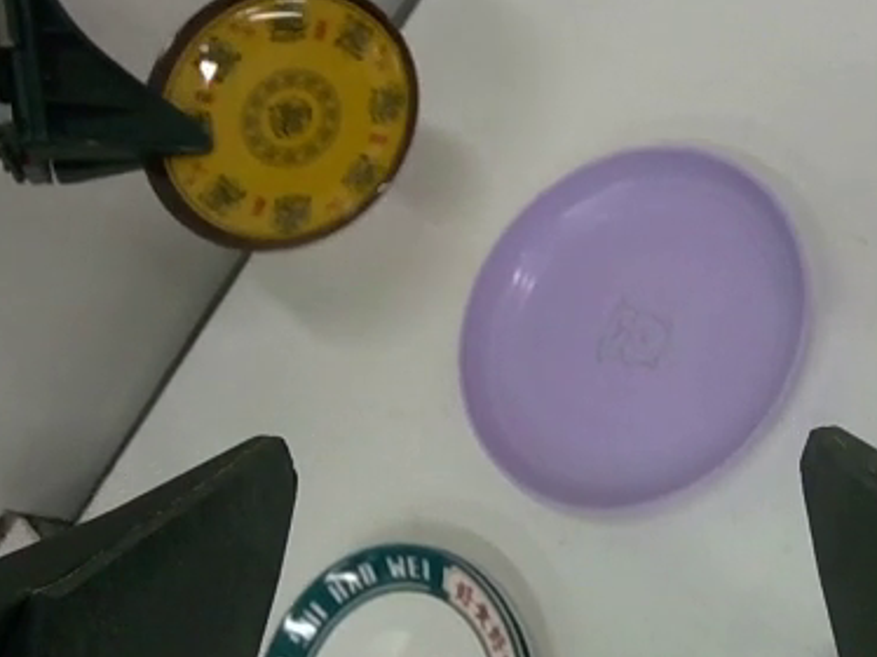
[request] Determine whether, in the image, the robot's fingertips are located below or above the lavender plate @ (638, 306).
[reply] Below
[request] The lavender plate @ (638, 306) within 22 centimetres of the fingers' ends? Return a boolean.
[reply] False
